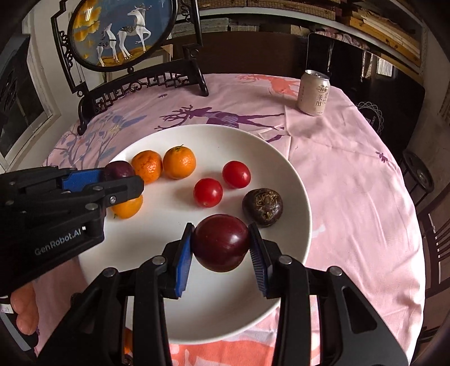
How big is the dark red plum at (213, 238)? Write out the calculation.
Actual span ≈ 3.7 cm
Endpoints: (194, 229), (245, 255)
Span in pixels = √((245 − 194)² + (255 − 229)²) = 57 px
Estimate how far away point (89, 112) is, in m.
0.378
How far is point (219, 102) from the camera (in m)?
0.356
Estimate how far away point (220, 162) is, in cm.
22.5
